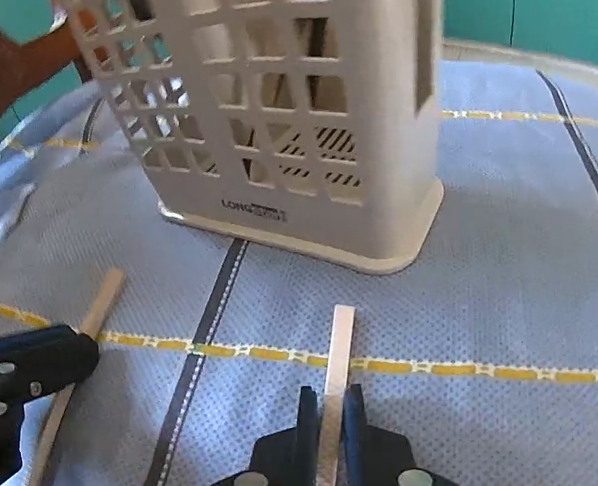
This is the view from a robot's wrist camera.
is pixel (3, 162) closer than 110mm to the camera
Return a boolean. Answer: False
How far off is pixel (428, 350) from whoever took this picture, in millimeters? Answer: 129mm
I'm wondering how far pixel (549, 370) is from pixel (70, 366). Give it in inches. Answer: 6.4in
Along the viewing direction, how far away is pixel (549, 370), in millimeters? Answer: 112mm
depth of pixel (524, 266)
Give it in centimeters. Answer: 14.2cm
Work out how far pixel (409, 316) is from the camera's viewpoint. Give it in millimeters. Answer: 140mm
